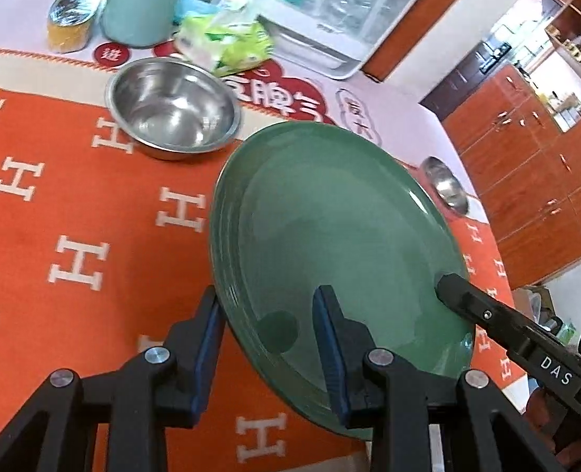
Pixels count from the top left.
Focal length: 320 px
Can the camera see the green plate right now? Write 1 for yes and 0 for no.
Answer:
1
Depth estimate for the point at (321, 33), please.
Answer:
48.9cm
